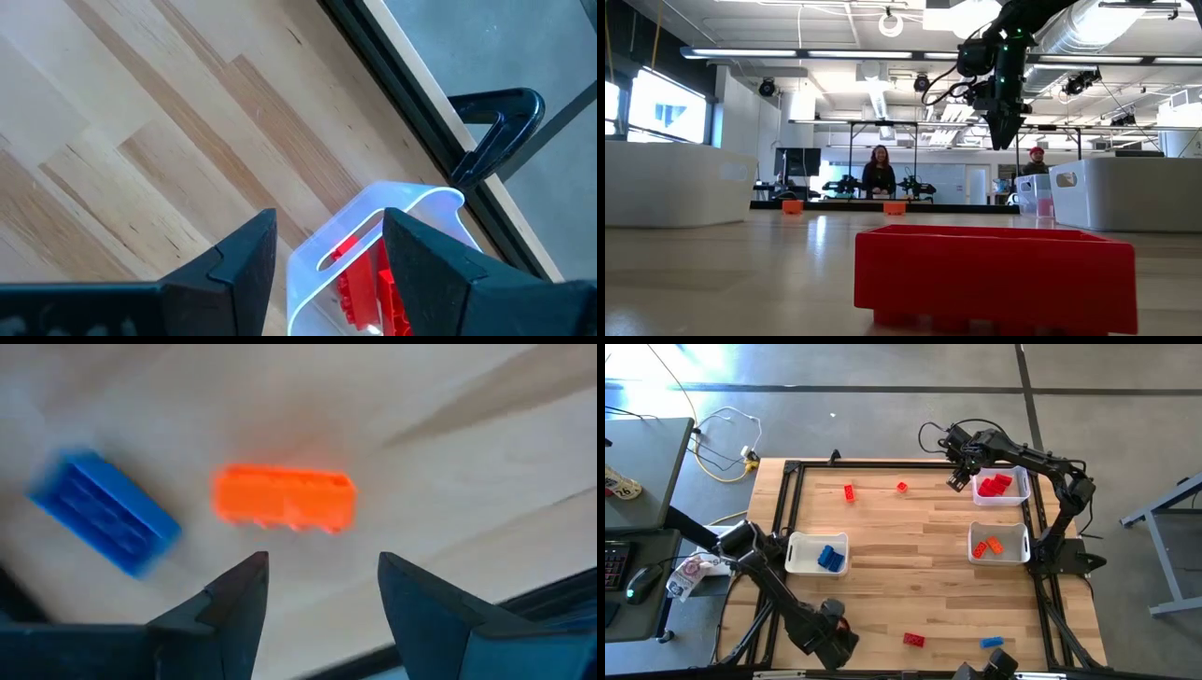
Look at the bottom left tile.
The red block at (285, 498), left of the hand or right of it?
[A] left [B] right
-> [A]
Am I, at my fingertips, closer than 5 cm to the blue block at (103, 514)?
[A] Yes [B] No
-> [B]
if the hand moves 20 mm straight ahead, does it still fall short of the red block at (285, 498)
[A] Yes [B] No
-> [A]
